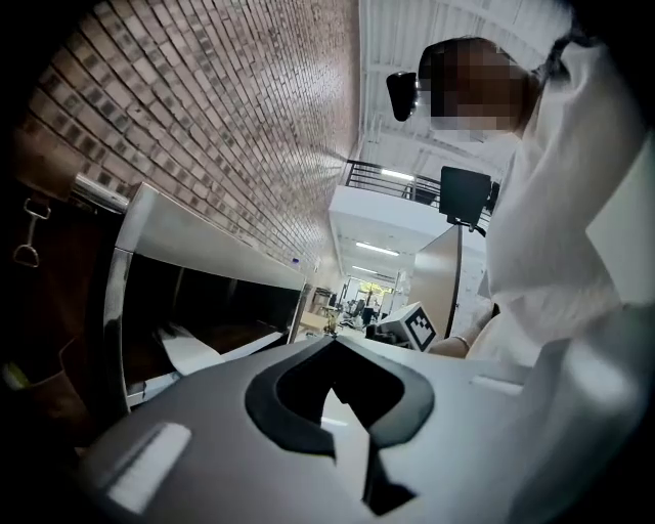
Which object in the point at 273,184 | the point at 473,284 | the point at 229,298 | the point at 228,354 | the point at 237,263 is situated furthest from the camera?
the point at 473,284

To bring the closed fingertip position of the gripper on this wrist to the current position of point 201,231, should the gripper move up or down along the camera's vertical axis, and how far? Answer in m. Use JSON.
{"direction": "up", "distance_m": 0.098}

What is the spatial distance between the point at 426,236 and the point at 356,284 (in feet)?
9.833

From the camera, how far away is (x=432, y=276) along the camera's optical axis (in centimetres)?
129.5

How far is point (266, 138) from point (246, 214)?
0.540 m

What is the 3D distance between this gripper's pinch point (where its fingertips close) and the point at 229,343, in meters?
0.526

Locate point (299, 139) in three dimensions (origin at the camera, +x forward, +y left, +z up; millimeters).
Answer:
(1202, 278, 1123)

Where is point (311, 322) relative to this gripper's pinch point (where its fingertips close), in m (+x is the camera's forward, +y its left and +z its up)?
(1.190, 0.165, -0.494)

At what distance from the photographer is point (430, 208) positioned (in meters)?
2.568

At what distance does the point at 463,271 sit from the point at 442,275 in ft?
2.946

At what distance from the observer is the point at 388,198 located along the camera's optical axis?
271.9 cm

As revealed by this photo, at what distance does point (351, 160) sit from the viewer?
10.399ft

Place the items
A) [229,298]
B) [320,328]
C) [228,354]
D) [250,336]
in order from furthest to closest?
1. [320,328]
2. [229,298]
3. [250,336]
4. [228,354]

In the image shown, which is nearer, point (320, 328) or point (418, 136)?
point (320, 328)

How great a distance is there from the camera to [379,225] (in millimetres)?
2847

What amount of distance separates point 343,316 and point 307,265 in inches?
128.47

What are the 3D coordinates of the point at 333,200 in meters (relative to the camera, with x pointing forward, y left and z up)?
(2.851, -0.071, 1.170)

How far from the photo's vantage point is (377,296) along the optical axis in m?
4.961

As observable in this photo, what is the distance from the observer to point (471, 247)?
231.5 cm

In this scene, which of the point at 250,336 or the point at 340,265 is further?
the point at 340,265

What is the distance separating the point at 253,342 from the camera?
502 millimetres

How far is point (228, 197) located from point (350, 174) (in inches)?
117.75

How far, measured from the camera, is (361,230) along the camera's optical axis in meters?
3.340

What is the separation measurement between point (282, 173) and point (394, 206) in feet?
7.262

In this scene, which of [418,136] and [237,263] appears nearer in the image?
[237,263]

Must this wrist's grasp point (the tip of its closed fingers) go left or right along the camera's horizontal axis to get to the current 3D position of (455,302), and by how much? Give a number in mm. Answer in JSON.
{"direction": "right", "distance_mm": 862}

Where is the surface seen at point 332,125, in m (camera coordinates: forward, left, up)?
(1.767, -0.037, 1.914)
